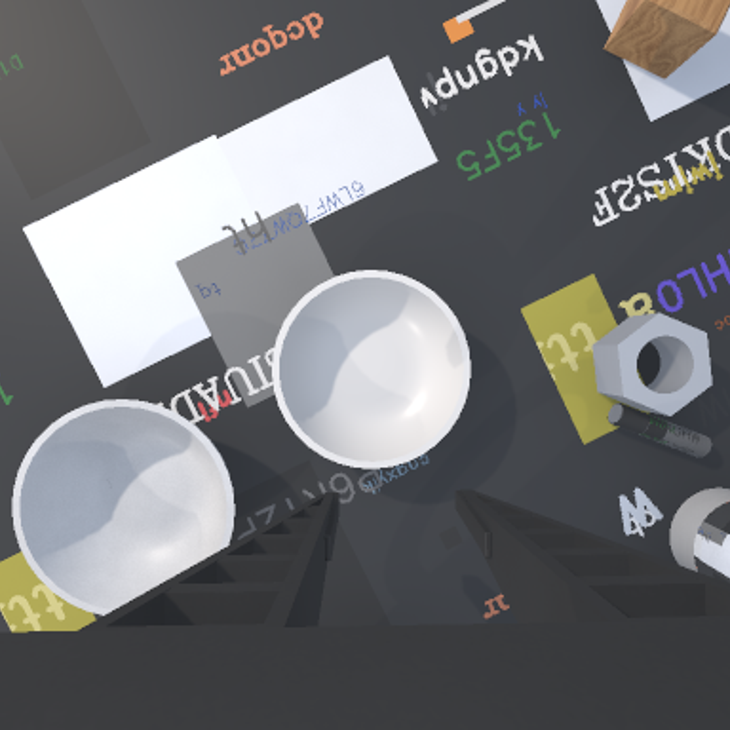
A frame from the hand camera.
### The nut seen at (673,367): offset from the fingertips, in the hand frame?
right: 5.0 inches; up: 1.8 inches; forward: 1.9 inches

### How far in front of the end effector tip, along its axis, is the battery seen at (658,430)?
about 1.8 inches

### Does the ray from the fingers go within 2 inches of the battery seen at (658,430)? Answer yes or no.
no

